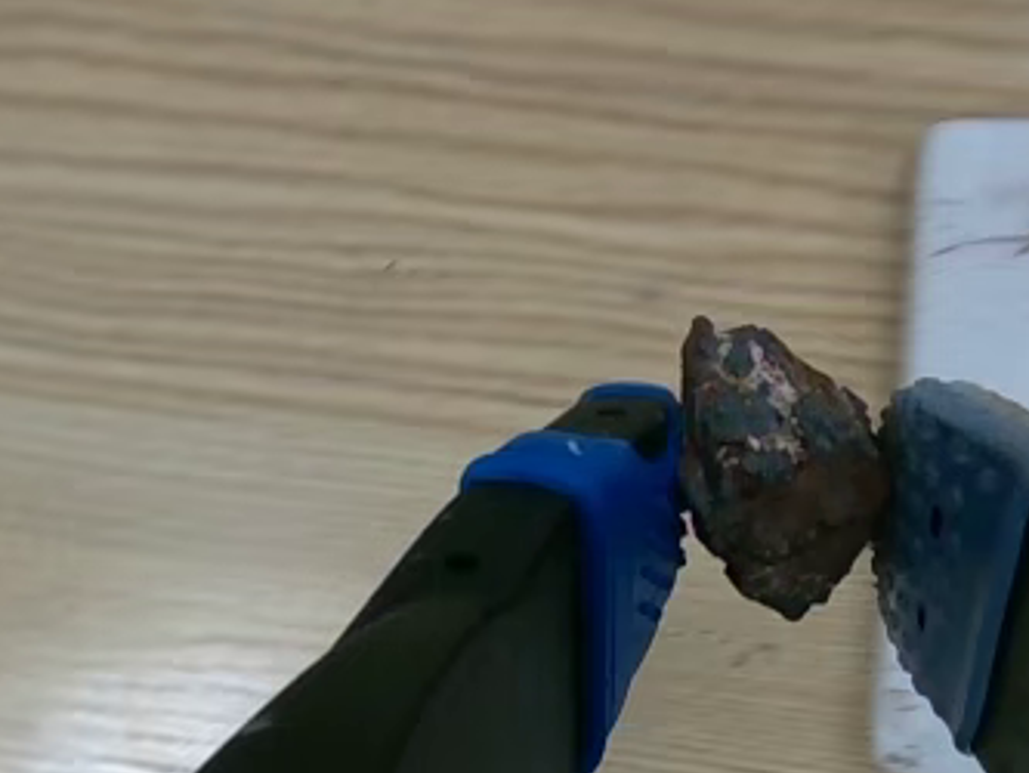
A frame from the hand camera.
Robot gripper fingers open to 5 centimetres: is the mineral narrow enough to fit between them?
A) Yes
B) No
A
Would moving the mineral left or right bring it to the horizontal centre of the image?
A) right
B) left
B
